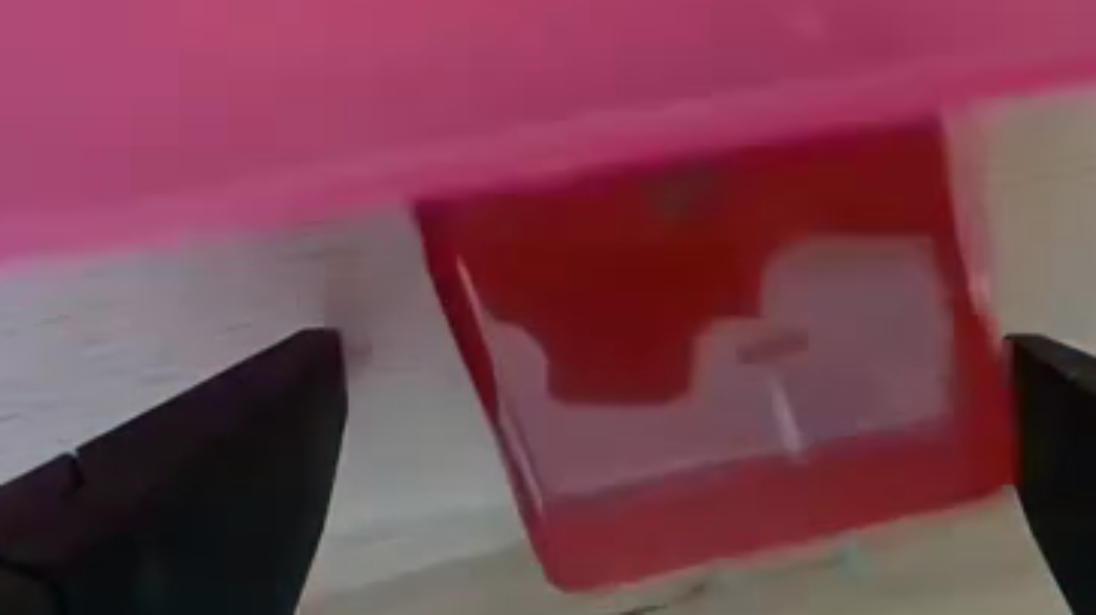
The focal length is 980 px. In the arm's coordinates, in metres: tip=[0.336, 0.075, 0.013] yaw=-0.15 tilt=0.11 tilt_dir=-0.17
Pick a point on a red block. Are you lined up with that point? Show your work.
Red block: at (716, 383)
Spot straight below the gripper: (662, 385)
Offset right in the picture ≈ 0.000 m
Offset up in the picture ≈ 0.012 m
Picture right, in the arm's axes = (cos(yaw), sin(yaw)) = (cos(-0.15), sin(-0.15)) = (0.989, -0.149)
Picture up, in the arm's axes = (-sin(yaw), cos(yaw)) = (0.149, 0.989)
Move = offset right · picture right + offset up · picture up = 0.000 · (0.989, -0.149) + 0.012 · (0.149, 0.989) = (0.002, 0.012) m
Goal = tip + move = (0.336, 0.075) + (0.002, 0.012) = (0.338, 0.087) m
Length of the move = √(0.002² + 0.012²) = 0.012 m
Lined up (within 0.02 m)? 0.012 < 0.02, so yes
